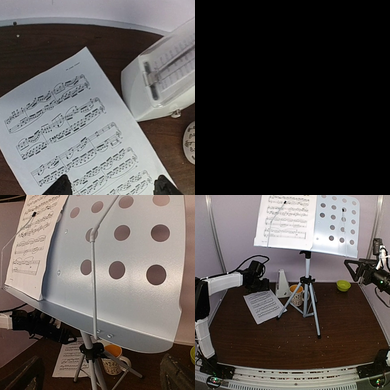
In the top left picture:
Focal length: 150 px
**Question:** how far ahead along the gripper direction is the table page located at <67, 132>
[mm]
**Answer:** Approximately 118 mm

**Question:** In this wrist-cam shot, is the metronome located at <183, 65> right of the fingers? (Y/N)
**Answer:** Y

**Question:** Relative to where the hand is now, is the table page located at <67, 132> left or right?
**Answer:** Left

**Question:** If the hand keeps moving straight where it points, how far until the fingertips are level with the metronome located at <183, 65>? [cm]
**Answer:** Approximately 8.2 cm

